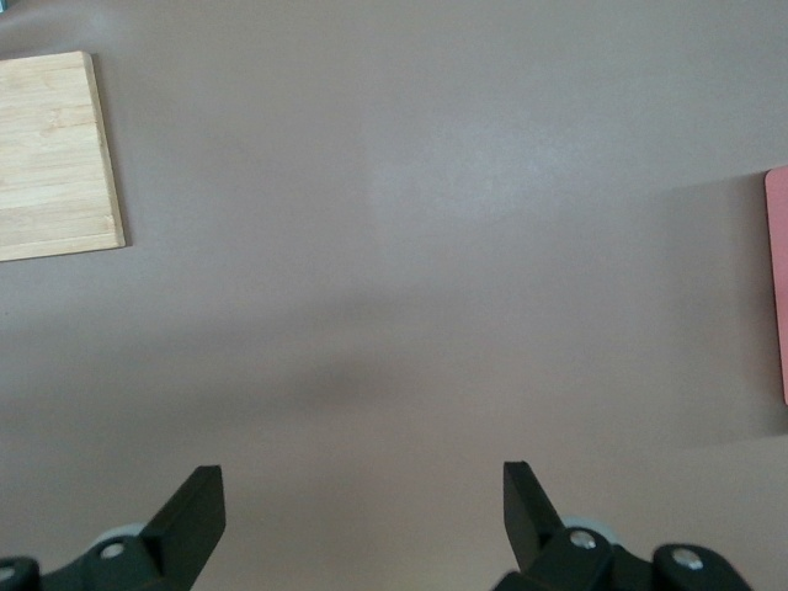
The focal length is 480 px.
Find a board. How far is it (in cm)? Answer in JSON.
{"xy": [58, 197], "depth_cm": 59.7}
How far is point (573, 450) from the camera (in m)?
0.622
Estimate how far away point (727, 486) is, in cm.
61.7
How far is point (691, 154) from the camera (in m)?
0.566
